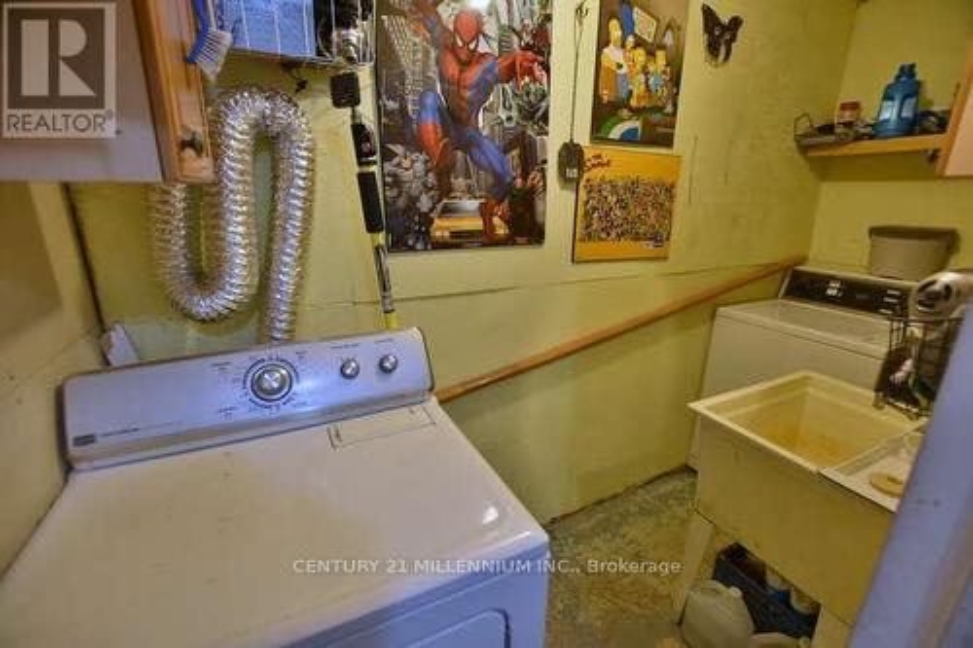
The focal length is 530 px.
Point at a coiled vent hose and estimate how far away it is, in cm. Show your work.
Pixel: (232, 222)
Edges: (215, 320), (269, 90)
Size in pixels = sqrt((269 - 215)^2 + (320 - 90)^2) = 236 px
True size: about 46.9 cm
Depth = focal length * true size / size in pixels = 530 * 46.9 / 236 = 105.3 cm
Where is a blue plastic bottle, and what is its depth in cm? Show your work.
Pixel: (898, 104)
Edges: (888, 137), (911, 63)
Size in pixels = sqrt((911 - 888)^2 + (137 - 63)^2) = 77 px
True size: about 24.0 cm
Depth = focal length * true size / size in pixels = 530 * 24.0 / 77 = 165.2 cm
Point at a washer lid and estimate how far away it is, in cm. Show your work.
Pixel: (816, 324)
Edges: (720, 308), (888, 339)
Size in pixels = sqrt((888 - 720)^2 + (339 - 308)^2) = 171 px
True size: about 54.0 cm
Depth = focal length * true size / size in pixels = 530 * 54.0 / 171 = 167.4 cm
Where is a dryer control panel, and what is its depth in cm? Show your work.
Pixel: (238, 396)
Edges: (67, 427), (429, 364)
Size in pixels = sqrt((429 - 67)^2 + (427 - 364)^2) = 367 px
True size: about 66.5 cm
Depth = focal length * true size / size in pixels = 530 * 66.5 / 367 = 96.0 cm
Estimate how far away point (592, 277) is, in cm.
158.0
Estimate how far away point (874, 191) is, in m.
1.855
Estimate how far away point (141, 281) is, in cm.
108.2
